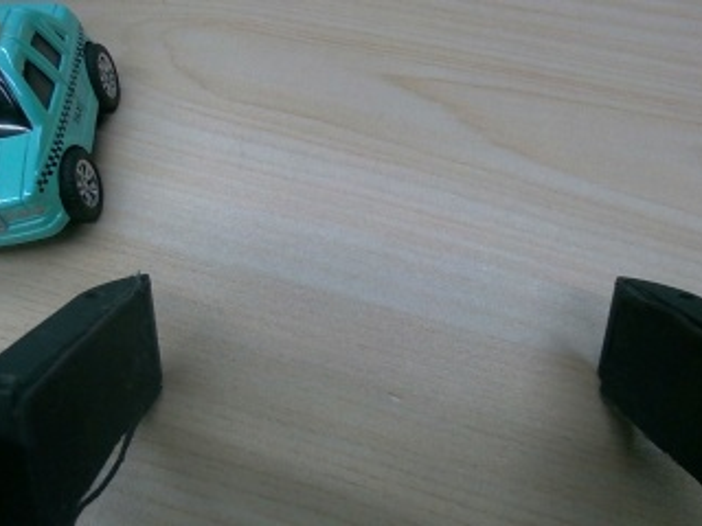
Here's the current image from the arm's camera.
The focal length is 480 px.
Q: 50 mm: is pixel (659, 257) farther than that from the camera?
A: Yes.
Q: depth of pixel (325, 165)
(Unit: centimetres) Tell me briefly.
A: From the lens, pixel (325, 165) is about 12.4 cm away.
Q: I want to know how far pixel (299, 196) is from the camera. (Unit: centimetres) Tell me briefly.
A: From the viewpoint of this photo, pixel (299, 196) is 11.9 cm away.
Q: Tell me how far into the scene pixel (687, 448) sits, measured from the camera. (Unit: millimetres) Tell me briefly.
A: Looking through the camera, pixel (687, 448) is about 71 mm away.
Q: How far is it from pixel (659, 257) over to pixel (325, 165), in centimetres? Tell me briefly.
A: Going straight from pixel (659, 257) to pixel (325, 165) covers 8.3 cm.
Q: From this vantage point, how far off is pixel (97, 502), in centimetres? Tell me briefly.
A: Looking through the camera, pixel (97, 502) is about 8.6 cm away.
